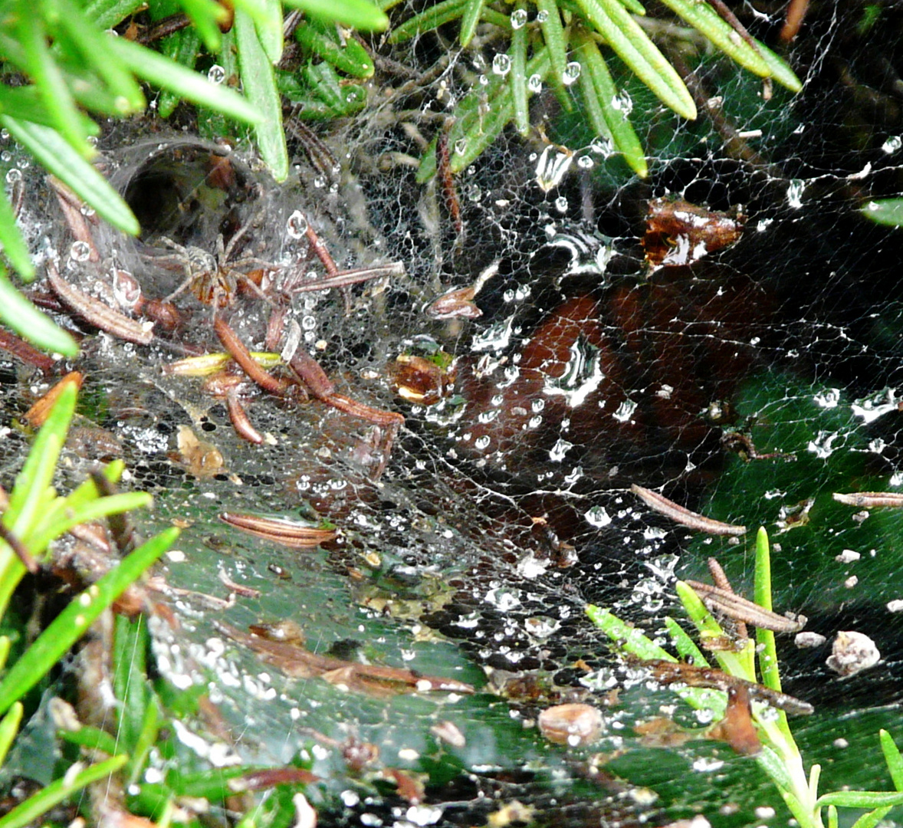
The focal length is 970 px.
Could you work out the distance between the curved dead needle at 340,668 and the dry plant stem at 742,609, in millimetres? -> Straight line: 54 mm.
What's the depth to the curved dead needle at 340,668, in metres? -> I'd say 0.131 m.
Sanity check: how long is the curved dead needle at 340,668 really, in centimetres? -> around 3.6 cm
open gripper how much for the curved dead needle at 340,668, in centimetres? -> roughly 0.3 cm
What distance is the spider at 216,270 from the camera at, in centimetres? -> Approximately 15.5 cm.
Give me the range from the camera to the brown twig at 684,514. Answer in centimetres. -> Estimated at 14.8 cm.
